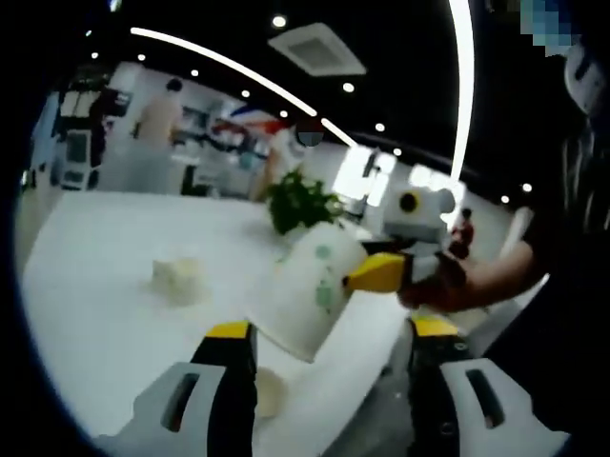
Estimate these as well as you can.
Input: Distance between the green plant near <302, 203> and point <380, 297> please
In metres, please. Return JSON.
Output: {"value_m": 0.469}
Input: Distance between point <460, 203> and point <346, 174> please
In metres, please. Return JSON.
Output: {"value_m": 3.133}
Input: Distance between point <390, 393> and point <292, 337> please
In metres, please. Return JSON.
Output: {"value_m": 0.334}
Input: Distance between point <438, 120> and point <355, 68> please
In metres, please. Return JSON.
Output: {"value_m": 1.919}
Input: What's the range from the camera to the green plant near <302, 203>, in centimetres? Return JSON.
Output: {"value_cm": 76.8}
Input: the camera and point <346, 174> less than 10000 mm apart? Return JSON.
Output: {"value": true}
